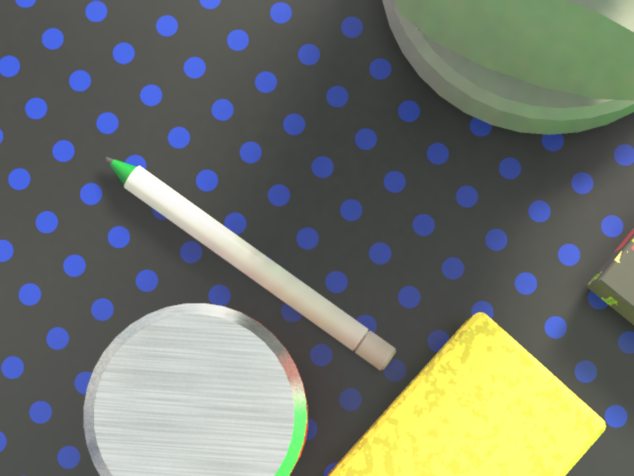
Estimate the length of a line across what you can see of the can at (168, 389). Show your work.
Actual size ≈ 7.1 cm
Endpoints: (87, 389), (303, 389)
Size in pixels = 303 - 87 = 216 px
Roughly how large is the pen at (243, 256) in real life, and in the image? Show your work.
Actual size ≈ 14.2 cm
Endpoints: (106, 158), (389, 360)
Size in pixels = sqrt((389 - 106)^2 + (360 - 158)^2) = 348 px
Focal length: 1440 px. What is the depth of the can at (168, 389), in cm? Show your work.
Depth = focal length * actual size / size in pixels = 1440 * 7.1 / 216 = 47.3 cm
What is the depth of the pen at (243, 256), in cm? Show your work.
Depth = focal length * actual size / size in pixels = 1440 * 14.2 / 348 = 58.8 cm
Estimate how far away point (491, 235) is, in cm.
59.1
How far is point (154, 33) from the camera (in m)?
0.60
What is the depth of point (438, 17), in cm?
52.1
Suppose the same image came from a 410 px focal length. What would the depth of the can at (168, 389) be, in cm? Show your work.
Depth = focal length * actual size / size in pixels = 410 * 7.1 / 216 = 13.5 cm
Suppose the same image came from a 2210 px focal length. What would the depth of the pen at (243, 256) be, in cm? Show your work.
Depth = focal length * actual size / size in pixels = 2210 * 14.2 / 348 = 90.2 cm
